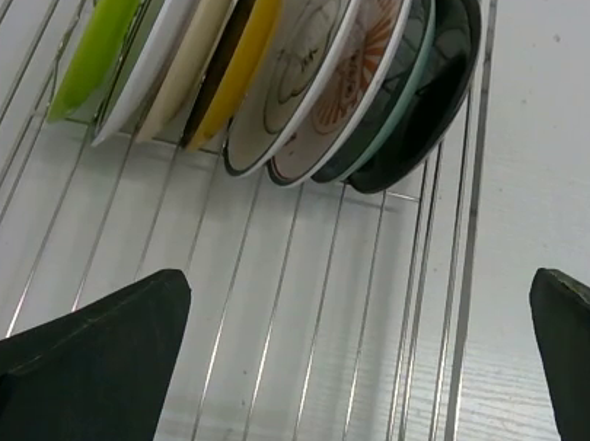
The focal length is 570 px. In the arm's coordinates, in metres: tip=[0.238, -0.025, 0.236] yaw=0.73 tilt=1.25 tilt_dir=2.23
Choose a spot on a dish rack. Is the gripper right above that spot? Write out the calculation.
Dish rack: pixel (311, 408)
Spot straight below the gripper: (296, 361)
Offset right in the picture ≈ 0.010 m
Offset up in the picture ≈ -0.029 m
Picture right, in the arm's axes = (cos(yaw), sin(yaw)) = (cos(0.73), sin(0.73)) = (0.745, 0.667)
Picture up, in the arm's axes = (-sin(yaw), cos(yaw)) = (-0.667, 0.745)
Move = offset right * picture right + offset up * picture up = 0.010 * (0.745, 0.667) + (-0.029) * (-0.667, 0.745) = (0.027, -0.015) m
New position = tip + move = (0.238, -0.025) + (0.027, -0.015) = (0.265, -0.040) m
Length of the move = sqrt(0.027^2 + (-0.015)^2) = 0.031 m
Lined up (within 0.02 m)? 0.031 >= 0.02, so no
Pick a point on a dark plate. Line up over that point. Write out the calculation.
Dark plate: pixel (430, 112)
Spot straight below the gripper: (296, 361)
Offset right in the picture ≈ 0.065 m
Offset up in the picture ≈ 0.130 m
Picture right, in the arm's axes = (cos(yaw), sin(yaw)) = (cos(0.73), sin(0.73)) = (0.745, 0.667)
Picture up, in the arm's axes = (-sin(yaw), cos(yaw)) = (-0.667, 0.745)
Move = offset right * picture right + offset up * picture up = 0.065 * (0.745, 0.667) + 0.130 * (-0.667, 0.745) = (-0.038, 0.140) m
New position = tip + move = (0.238, -0.025) + (-0.038, 0.140) = (0.200, 0.115) m
Length of the move = sqrt((-0.038)^2 + 0.140^2) = 0.145 m
Already lined up (within 0.02 m)? 0.145 >= 0.02, so no
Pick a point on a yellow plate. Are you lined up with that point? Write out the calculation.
Yellow plate: pixel (239, 51)
Spot straight below the gripper: (296, 361)
Offset right in the picture ≈ -0.044 m
Offset up in the picture ≈ 0.148 m
Picture right, in the arm's axes = (cos(yaw), sin(yaw)) = (cos(0.73), sin(0.73)) = (0.745, 0.667)
Picture up, in the arm's axes = (-sin(yaw), cos(yaw)) = (-0.667, 0.745)
Move = offset right * picture right + offset up * picture up = -0.044 * (0.745, 0.667) + 0.148 * (-0.667, 0.745) = (-0.131, 0.081) m
New position = tip + move = (0.238, -0.025) + (-0.131, 0.081) = (0.107, 0.056) m
Length of the move = sqrt((-0.131)^2 + 0.081^2) = 0.154 m
Lined up (within 0.02 m)? 0.154 >= 0.02, so no
